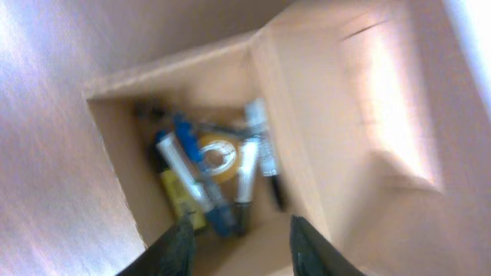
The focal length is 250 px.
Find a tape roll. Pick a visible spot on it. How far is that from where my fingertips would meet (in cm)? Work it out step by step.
Where the fingertips would meet: pixel (242, 228), depth ≈ 9.5 cm
Tape roll: pixel (220, 152), depth ≈ 28.6 cm
Forward = object depth − fingertip depth = 28.6 − 9.5 = 19.1 cm
Right of the fingertips ≈ -2.6 cm
Down from the fingertips ≈ -1.8 cm
Distance = √(forward² + right² + down²) = √(19.1² + (-2.6)² + (-1.8)²) = 19.4 cm
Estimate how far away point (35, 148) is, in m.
0.266
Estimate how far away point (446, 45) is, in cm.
31.2
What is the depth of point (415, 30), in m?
0.306
